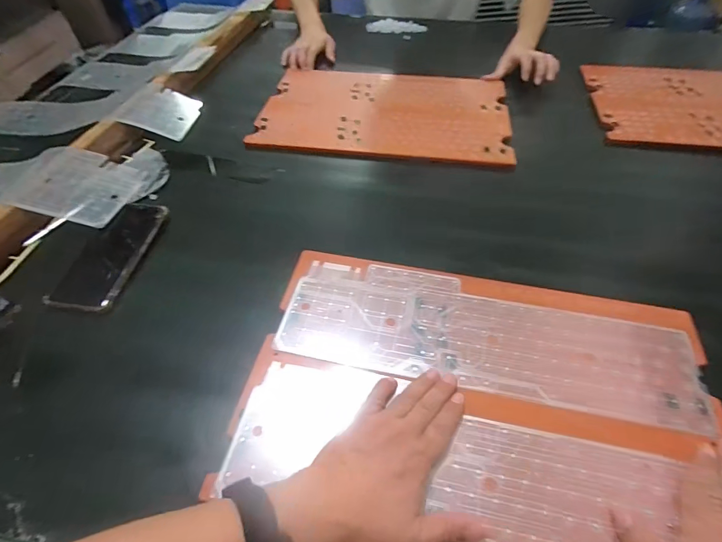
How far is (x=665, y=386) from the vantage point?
0.375 meters

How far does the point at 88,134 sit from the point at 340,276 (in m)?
0.488

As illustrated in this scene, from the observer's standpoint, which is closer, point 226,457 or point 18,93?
point 226,457

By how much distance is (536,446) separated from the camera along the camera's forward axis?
1.118 feet

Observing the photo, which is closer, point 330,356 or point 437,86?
point 330,356

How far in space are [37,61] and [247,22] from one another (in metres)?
0.498

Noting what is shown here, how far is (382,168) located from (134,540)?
0.521 metres

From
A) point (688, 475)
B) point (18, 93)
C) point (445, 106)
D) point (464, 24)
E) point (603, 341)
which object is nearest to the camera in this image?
point (688, 475)

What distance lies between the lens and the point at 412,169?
2.017ft

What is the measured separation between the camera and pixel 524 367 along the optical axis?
0.388 meters

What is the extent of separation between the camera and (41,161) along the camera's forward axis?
577 mm

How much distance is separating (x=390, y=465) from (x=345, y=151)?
0.469 meters

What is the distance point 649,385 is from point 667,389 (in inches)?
0.63

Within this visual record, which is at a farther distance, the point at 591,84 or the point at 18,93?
the point at 18,93

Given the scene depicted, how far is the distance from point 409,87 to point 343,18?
0.457 m

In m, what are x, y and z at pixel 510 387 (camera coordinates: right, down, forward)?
(0.142, 0.110, 0.376)

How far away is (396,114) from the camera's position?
2.281ft

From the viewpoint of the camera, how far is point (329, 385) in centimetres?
38.1

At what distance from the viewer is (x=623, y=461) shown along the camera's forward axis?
1.089 feet

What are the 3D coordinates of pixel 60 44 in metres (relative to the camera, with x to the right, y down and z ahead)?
(-0.727, -0.550, 0.960)

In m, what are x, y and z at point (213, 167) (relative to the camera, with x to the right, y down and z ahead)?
(-0.229, -0.160, 0.614)

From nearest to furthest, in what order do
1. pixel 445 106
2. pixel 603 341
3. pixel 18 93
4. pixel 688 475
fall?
pixel 688 475
pixel 603 341
pixel 445 106
pixel 18 93

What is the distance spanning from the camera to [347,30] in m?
1.067
